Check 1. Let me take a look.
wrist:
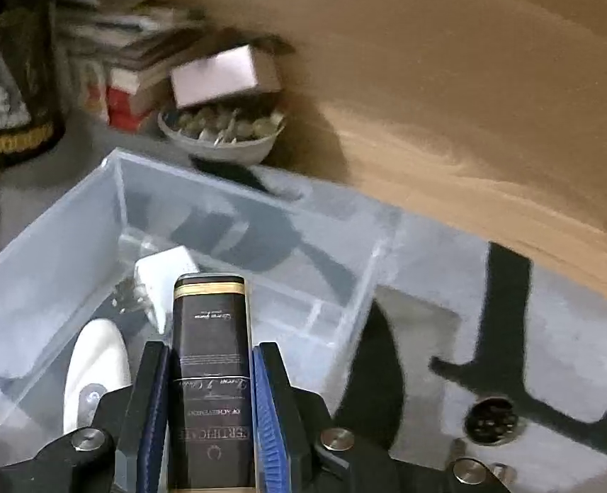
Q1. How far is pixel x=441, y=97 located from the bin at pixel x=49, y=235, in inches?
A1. 12.4in

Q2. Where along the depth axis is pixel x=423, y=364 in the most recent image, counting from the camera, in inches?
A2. 10.1in

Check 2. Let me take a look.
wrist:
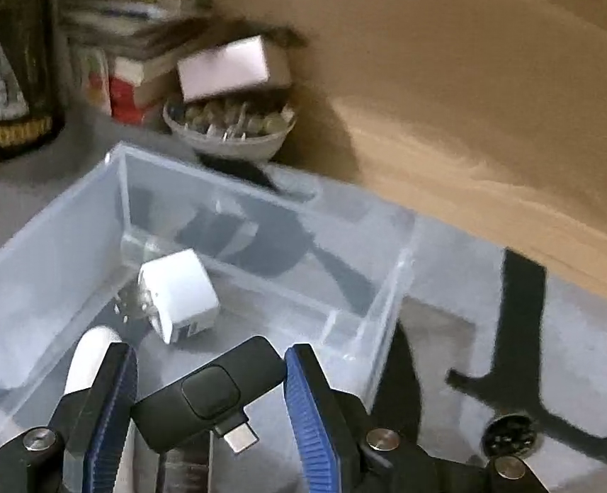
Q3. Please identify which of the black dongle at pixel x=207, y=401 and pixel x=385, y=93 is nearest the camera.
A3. the black dongle at pixel x=207, y=401

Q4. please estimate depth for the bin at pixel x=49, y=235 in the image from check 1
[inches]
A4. 7.5in

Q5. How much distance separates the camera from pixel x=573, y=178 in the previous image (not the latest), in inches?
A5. 13.3in

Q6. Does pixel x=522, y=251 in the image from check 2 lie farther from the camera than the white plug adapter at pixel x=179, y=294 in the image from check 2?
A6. yes

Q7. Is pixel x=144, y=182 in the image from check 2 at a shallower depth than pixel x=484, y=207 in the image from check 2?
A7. yes

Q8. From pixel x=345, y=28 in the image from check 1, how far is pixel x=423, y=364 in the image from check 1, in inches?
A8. 10.6in

